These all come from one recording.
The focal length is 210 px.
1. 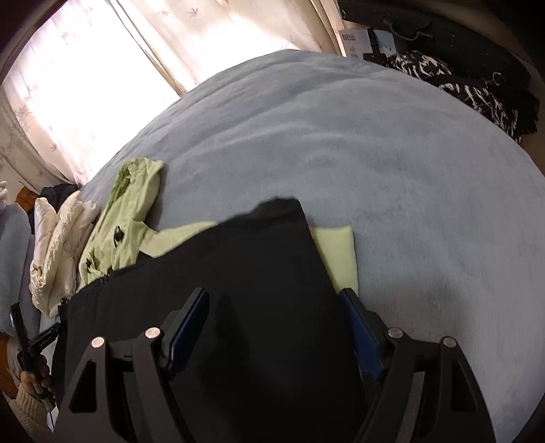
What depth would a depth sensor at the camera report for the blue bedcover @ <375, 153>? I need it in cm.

15.8 cm

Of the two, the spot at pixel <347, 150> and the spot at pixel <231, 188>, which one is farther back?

the spot at pixel <231, 188>

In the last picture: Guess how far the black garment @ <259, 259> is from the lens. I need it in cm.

13.2 cm

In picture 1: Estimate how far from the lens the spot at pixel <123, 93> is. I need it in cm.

69.2 cm

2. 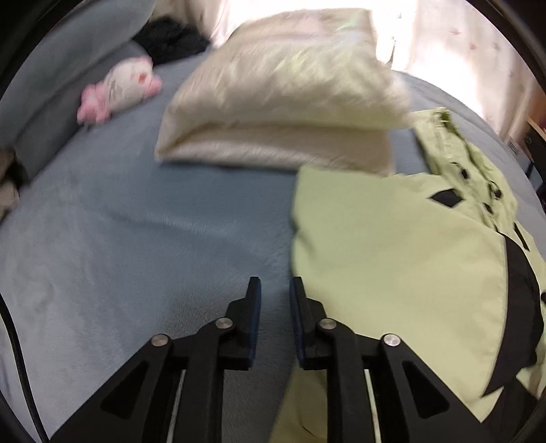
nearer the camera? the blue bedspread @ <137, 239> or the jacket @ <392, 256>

the jacket

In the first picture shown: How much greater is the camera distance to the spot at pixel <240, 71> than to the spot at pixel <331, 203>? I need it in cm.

42.1 cm

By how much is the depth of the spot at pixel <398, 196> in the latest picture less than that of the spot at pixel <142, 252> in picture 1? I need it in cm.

6.2 cm

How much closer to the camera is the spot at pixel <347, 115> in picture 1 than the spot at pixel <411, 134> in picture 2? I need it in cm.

4.8 cm

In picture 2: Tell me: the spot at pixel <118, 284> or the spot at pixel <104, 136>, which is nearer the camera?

the spot at pixel <118, 284>

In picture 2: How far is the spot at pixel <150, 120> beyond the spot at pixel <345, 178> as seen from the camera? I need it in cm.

10.9 cm

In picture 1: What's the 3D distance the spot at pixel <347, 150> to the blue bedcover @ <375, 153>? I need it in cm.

2.7 cm

